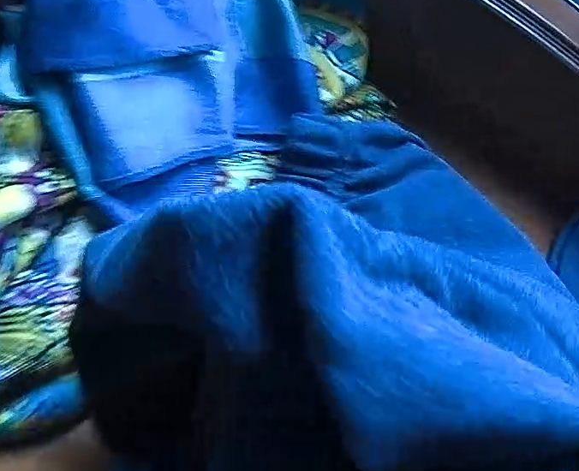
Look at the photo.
Query: Along the viewing direction, how far away is the surface at (69, 103)?
Result: Roughly 0.154 m
Query: The surface at (555, 170) is it farther from camera than the surface at (508, 8)? Write 1 for yes and 0 for no.
Result: 1
Query: Camera-to-surface at (537, 104) range?
Result: Roughly 0.292 m
Query: The surface at (553, 234) is how far from the camera?
Result: Roughly 0.281 m
Query: How far off is the surface at (228, 218) from whoever took this picture?
Result: Roughly 0.076 m
Query: I'd like to know the distance between the surface at (228, 218) and the surface at (437, 95).
Result: Roughly 0.267 m
Query: Compute the norm of the vector from the surface at (537, 104) to the surface at (553, 234).
Result: Roughly 0.082 m
Query: What's the distance to the surface at (437, 95) from the camera position?
Result: Roughly 0.309 m
